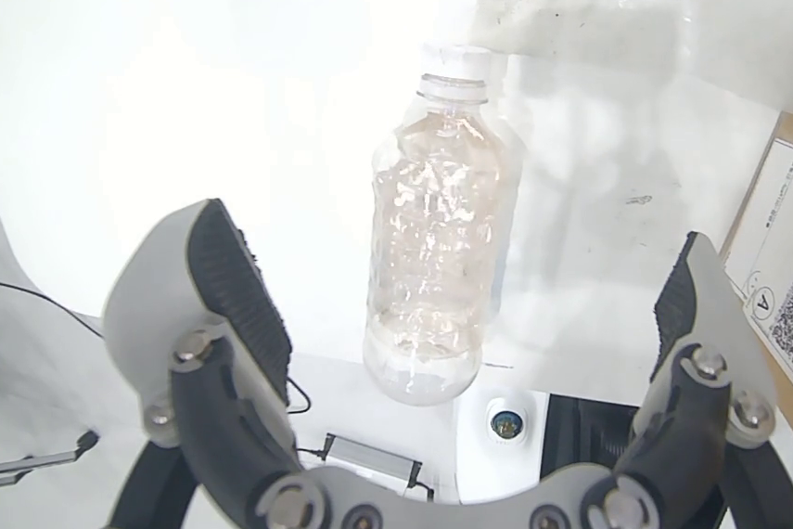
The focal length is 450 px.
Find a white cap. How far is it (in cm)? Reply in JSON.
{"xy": [451, 61], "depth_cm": 18.0}
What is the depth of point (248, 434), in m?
0.066
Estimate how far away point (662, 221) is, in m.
0.240
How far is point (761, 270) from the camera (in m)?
0.199
